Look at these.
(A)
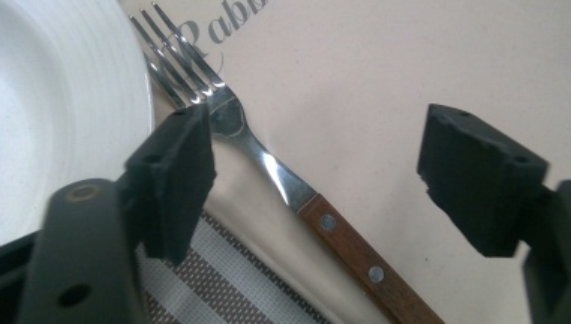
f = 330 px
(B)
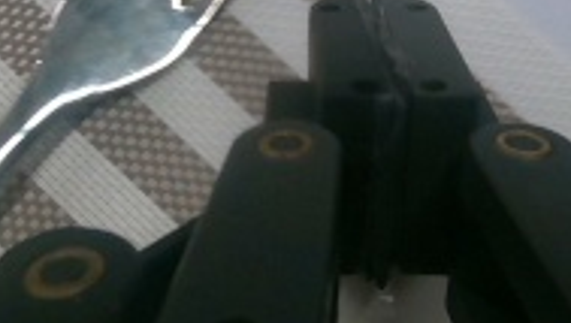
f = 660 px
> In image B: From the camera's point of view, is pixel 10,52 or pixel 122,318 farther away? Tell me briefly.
Looking at pixel 122,318 and pixel 10,52, the one further back is pixel 10,52.
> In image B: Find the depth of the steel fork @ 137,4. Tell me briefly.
Along the camera's viewing axis, the steel fork @ 137,4 is 122 mm out.
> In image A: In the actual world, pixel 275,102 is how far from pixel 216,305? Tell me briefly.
The direct distance between pixel 275,102 and pixel 216,305 works out to 90 mm.
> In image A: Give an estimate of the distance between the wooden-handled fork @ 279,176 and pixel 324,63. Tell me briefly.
Pixel 324,63 lies at a distance from the wooden-handled fork @ 279,176 of about 61 mm.
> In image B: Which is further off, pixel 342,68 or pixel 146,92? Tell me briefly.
Between pixel 342,68 and pixel 146,92, the more distant from the lens is pixel 146,92.
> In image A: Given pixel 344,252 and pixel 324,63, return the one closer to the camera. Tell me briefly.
Between pixel 324,63 and pixel 344,252, the nearer to the camera turns out to be pixel 344,252.
